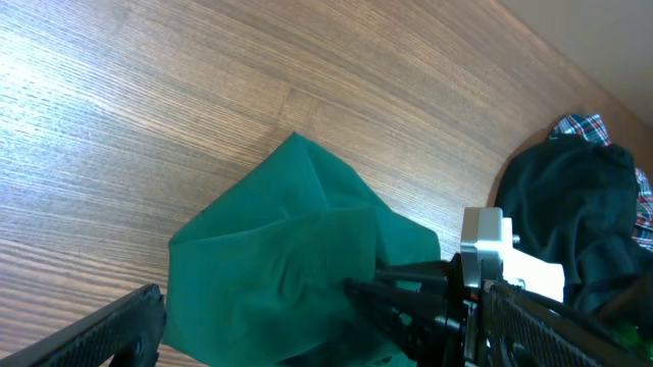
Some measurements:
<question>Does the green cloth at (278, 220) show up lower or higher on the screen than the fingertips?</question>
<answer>higher</answer>
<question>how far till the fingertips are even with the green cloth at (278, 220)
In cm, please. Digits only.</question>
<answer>20.5</answer>
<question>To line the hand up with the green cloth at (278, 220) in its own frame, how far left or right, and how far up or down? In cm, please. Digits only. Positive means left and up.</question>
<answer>[+4.8, -10.3]</answer>
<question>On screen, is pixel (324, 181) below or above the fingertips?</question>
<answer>above</answer>
